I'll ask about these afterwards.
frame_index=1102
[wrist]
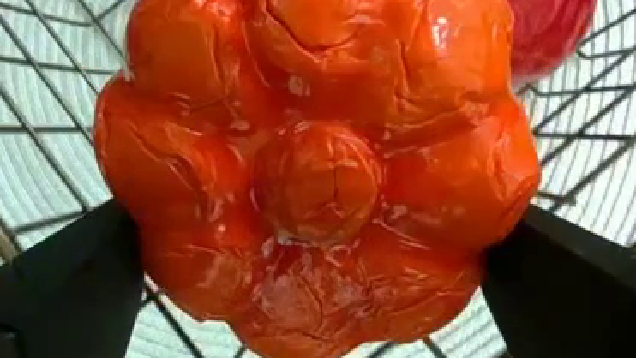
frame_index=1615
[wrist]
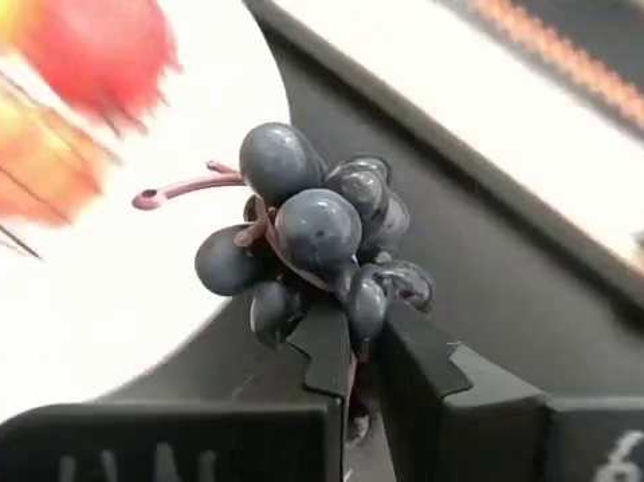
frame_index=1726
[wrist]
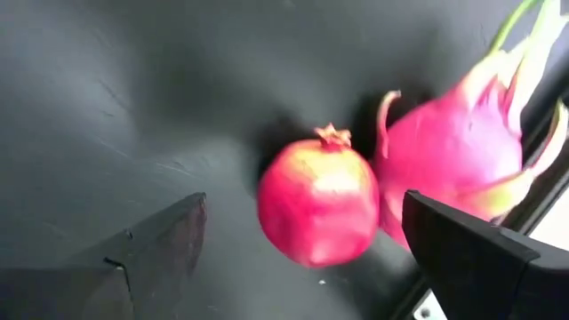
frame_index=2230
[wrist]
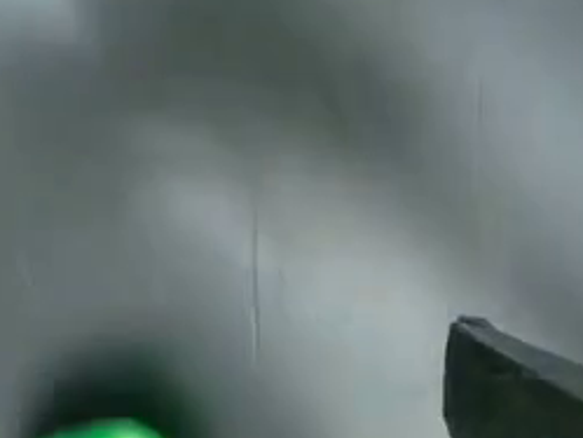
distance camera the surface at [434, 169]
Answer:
0.209 meters
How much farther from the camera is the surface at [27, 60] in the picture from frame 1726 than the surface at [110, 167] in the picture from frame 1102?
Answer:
0.089 meters
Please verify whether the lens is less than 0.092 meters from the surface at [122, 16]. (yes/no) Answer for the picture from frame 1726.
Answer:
no
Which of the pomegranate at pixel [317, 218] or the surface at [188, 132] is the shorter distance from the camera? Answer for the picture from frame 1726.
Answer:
the pomegranate at pixel [317, 218]
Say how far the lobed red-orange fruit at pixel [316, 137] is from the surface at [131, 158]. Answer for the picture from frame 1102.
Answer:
0.028 meters
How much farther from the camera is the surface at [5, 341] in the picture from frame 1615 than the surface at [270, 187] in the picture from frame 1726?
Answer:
0.059 meters
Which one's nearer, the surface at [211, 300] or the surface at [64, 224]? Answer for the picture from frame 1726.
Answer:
the surface at [64, 224]
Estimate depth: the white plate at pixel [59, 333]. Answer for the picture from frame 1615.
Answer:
0.247 meters
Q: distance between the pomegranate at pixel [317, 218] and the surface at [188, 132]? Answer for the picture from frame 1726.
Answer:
0.108 meters
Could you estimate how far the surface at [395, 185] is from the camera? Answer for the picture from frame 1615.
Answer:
0.304 meters
